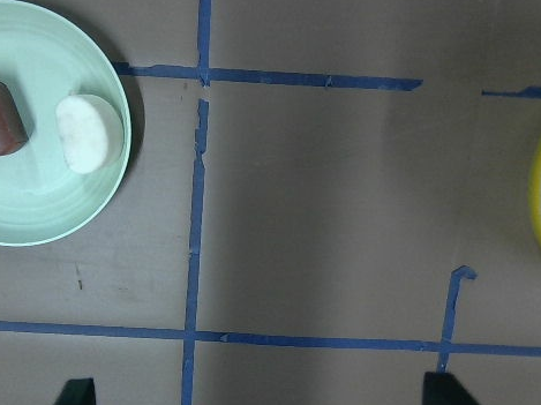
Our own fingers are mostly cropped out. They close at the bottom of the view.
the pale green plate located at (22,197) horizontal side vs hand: left
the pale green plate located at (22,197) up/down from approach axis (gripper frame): up: 2 centimeters
